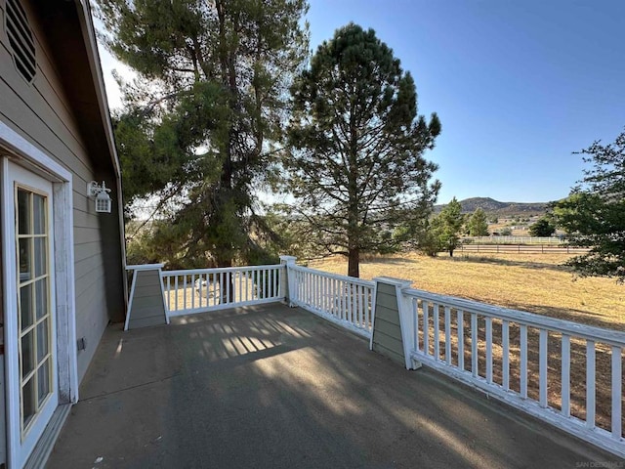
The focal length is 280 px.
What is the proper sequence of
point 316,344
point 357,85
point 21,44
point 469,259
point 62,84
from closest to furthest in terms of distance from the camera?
point 21,44, point 62,84, point 316,344, point 357,85, point 469,259

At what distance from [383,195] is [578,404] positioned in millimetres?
5175

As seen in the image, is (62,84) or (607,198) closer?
(62,84)

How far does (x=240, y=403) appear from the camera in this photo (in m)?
2.23

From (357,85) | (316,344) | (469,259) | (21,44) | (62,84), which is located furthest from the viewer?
(469,259)

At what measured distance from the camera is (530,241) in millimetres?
29688

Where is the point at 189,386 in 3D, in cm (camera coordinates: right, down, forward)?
(-111, 138, 250)

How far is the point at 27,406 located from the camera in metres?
1.64

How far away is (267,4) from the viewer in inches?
248

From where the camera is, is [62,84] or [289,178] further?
[289,178]

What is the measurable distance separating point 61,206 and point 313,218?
573cm

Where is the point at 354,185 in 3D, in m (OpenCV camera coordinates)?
(1.09, -1.27, 7.07)

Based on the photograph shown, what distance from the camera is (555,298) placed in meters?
8.73

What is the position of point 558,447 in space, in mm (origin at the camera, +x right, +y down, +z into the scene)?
(1513, 1308, 1695)

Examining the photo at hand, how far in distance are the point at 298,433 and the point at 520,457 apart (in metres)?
1.35

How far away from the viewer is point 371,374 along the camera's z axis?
2660 mm

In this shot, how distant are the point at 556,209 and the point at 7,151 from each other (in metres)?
8.24

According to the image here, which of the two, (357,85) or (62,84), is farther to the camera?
(357,85)

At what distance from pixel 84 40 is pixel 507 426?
13.4ft

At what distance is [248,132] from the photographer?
21.7 ft

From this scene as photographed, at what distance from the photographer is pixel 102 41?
5.59m

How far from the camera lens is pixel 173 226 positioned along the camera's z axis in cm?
592

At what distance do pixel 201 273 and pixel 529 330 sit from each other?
22.3 ft
